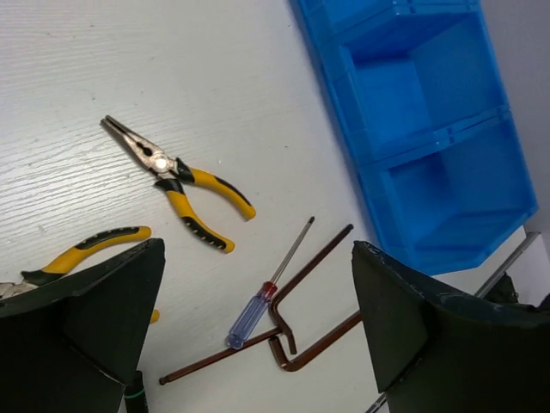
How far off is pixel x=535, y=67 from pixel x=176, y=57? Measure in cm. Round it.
68 cm
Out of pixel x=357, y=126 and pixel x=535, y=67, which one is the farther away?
pixel x=535, y=67
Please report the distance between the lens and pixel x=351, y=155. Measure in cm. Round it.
44 cm
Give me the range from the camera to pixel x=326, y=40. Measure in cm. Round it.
40 cm
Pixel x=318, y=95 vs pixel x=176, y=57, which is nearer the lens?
pixel x=176, y=57
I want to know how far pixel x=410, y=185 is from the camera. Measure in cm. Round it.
51 cm
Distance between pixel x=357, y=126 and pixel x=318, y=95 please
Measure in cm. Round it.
7 cm
